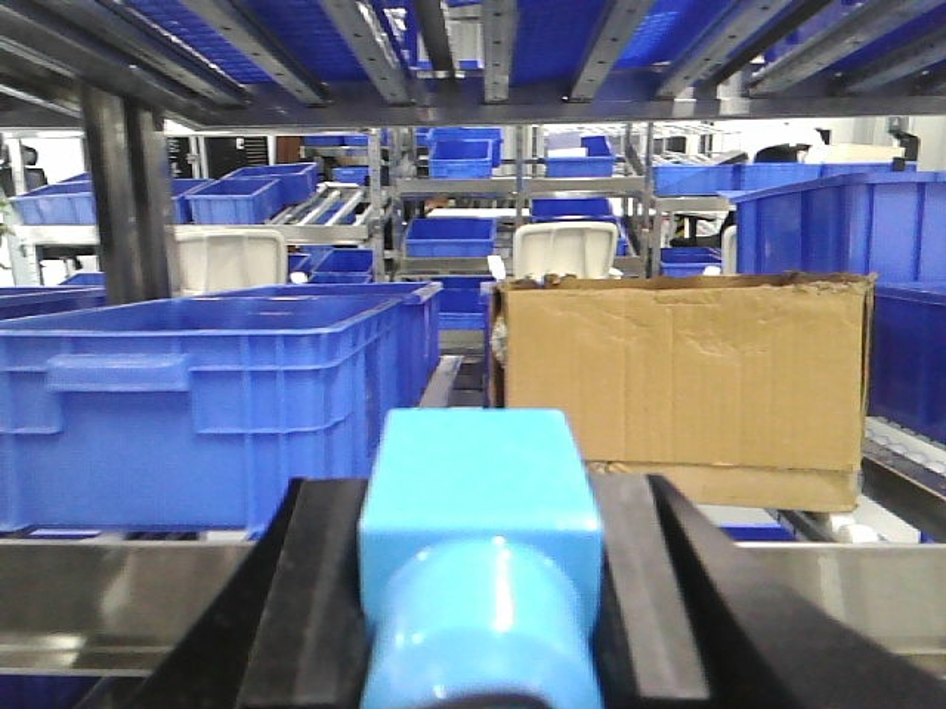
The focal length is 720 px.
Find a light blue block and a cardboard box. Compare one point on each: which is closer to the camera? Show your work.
Light blue block: pixel (482, 591), depth ≈ 8.1 cm
Cardboard box: pixel (680, 378), depth ≈ 59.6 cm
Depths: 8.1 < 59.6
Closer to the camera: light blue block
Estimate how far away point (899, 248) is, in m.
0.853
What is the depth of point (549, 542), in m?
0.088
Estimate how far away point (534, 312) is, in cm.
60.8
